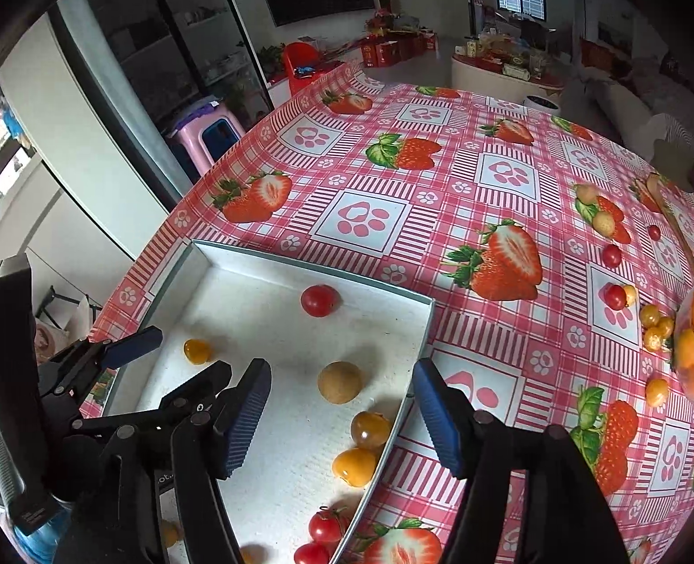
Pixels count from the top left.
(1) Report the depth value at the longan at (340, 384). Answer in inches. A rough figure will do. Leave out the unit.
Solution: 6
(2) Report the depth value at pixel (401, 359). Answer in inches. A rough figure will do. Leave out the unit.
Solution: 7
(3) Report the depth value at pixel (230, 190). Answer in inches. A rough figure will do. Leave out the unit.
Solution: 11
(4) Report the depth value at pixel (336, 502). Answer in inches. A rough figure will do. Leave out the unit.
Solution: 5
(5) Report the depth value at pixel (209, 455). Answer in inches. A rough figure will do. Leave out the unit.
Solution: 2
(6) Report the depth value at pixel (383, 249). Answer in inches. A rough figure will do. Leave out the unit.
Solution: 9
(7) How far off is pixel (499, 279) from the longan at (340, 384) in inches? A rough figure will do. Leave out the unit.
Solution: 6
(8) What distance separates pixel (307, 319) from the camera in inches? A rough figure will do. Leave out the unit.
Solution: 8
